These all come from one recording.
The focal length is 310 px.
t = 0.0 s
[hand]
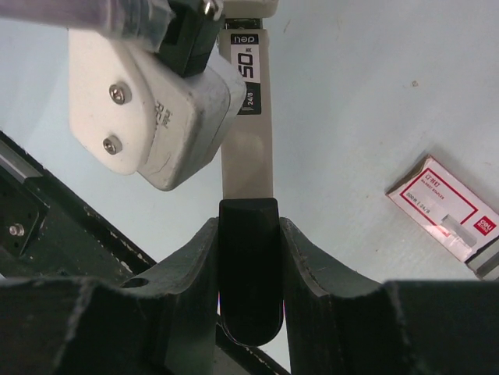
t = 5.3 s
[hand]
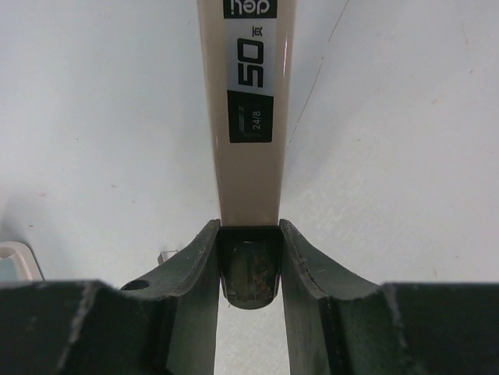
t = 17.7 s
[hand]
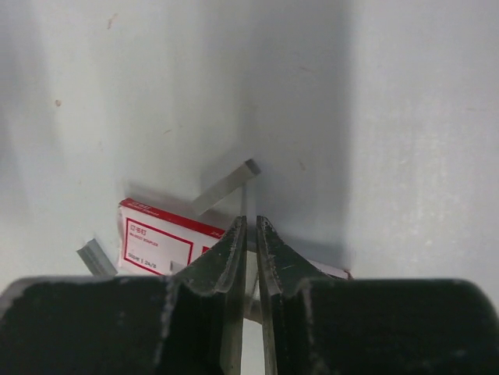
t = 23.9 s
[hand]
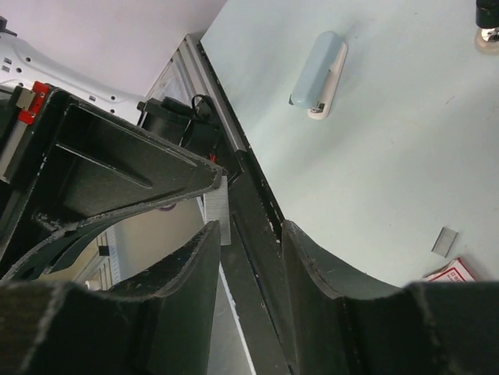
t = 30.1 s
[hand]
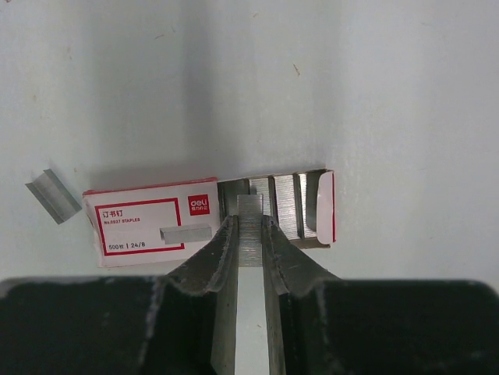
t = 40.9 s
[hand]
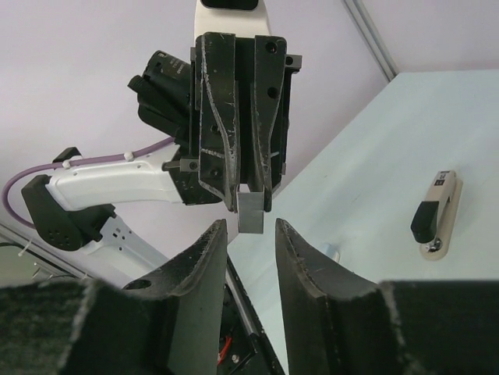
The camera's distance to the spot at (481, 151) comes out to 0.518 metres.
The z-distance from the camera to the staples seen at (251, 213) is 0.160 metres.
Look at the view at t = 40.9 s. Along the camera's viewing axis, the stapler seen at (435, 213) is 0.441 metres out.
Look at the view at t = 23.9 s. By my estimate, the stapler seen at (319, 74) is 0.380 metres from the camera.
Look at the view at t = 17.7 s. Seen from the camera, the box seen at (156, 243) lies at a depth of 0.165 metres.
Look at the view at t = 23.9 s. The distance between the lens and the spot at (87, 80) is 0.440 metres.
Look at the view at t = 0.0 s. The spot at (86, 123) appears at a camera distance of 0.102 metres.
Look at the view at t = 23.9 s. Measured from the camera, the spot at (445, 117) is 0.310 metres away.
